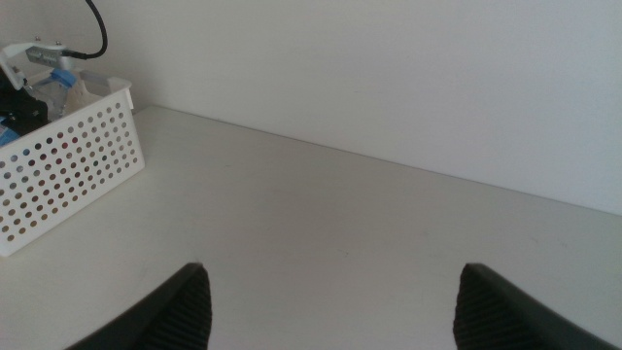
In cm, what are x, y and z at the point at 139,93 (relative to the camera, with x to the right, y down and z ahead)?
(-34.4, -17.4, 91.8)

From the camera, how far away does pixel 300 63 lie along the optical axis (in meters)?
0.675

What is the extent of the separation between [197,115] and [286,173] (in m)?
0.285

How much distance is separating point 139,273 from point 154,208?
0.130m

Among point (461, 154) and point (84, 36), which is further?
point (84, 36)

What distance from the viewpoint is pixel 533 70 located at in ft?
1.708

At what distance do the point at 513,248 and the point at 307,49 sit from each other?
0.390 m

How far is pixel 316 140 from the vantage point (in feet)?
2.455

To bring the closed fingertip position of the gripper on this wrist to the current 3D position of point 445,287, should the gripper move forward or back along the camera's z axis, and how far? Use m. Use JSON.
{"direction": "forward", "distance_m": 0.370}

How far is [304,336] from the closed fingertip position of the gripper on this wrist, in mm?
356

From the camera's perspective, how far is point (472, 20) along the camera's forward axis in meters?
0.523

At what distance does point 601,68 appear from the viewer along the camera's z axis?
48.3 cm

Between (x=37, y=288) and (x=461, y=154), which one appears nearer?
(x=37, y=288)

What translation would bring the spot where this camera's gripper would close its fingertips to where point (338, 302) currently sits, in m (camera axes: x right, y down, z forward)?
(0.030, 0.106, 0.363)

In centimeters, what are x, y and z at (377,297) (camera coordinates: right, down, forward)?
(8.0, 13.3, 48.4)

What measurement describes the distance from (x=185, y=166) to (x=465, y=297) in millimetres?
671

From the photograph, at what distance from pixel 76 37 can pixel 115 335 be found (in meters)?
0.993

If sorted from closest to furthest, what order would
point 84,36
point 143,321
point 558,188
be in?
1. point 143,321
2. point 558,188
3. point 84,36

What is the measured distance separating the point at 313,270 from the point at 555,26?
385mm

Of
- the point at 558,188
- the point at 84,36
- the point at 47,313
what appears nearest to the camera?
the point at 47,313

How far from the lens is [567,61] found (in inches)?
19.55

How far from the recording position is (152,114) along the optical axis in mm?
918

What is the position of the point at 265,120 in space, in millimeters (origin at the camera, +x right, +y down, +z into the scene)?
(-69, -102, 780)

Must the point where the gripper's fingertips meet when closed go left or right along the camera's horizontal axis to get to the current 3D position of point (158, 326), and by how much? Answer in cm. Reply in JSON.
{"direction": "left", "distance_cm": 3.6}

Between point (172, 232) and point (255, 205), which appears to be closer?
point (172, 232)

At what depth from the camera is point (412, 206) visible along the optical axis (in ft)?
1.994

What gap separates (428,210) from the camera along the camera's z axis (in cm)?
59.7
